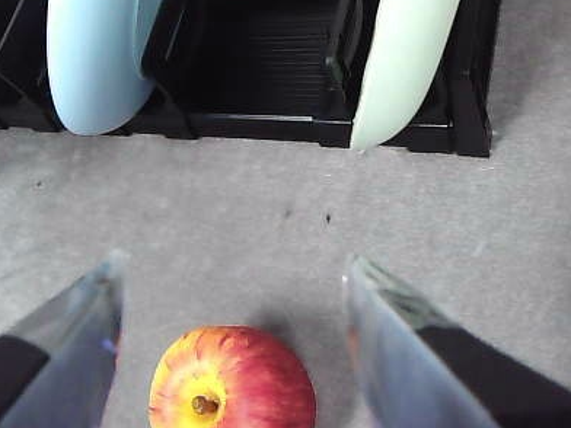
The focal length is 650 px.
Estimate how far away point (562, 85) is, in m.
0.34
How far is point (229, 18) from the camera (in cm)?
45.1
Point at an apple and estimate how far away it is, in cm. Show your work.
Location: (230, 386)
Opposite edges: (149, 413), (310, 384)
Size in pixels = sqrt((310 - 149)**2 + (413 - 384)**2) = 164 px
Real size ~ 7.1 cm
Depth = focal length * real size / size in pixels = 650 * 7.1 / 164 = 28.1 cm
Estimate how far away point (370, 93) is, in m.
0.25
